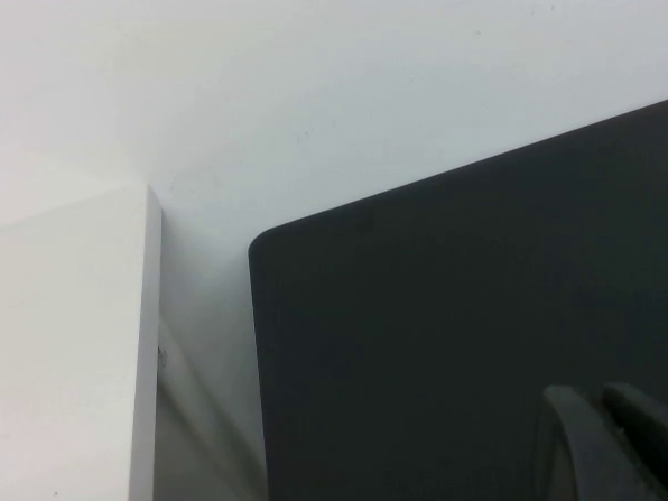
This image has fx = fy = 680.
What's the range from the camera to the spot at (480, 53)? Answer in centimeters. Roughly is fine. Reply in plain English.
The distance from the camera to the spot at (480, 53) is 67 cm.

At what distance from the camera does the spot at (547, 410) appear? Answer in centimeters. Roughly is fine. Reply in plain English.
In camera coordinates, the spot at (547, 410) has a depth of 11 cm.

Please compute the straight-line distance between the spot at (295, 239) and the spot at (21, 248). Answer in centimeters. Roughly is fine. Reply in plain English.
The direct distance between the spot at (295, 239) and the spot at (21, 248) works out to 27 cm.

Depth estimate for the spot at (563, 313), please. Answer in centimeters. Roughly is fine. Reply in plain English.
Seen from the camera, the spot at (563, 313) lies at a depth of 56 cm.

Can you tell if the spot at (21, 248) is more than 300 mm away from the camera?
Yes.

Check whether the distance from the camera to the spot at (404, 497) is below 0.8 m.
Yes.

